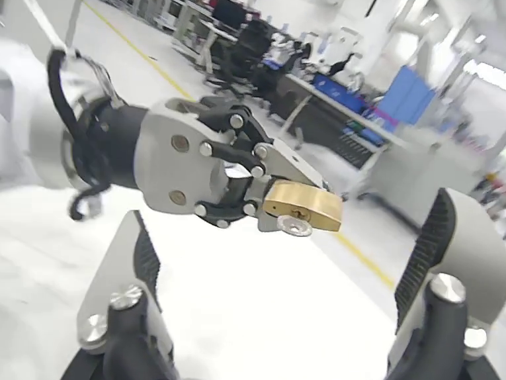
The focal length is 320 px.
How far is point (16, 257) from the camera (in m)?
0.31
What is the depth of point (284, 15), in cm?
685.5
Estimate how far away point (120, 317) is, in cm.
9.3
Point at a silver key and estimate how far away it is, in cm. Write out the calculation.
Location: (297, 224)
Edge pixels: (276, 221), (312, 232)
Size in the image = √((312 − 276)² + (232 − 221)²) = 38 px
True size ≈ 2.5 cm
Depth = focal length × true size ÷ size in the image = 320 × 2.5 ÷ 38 = 21.1 cm
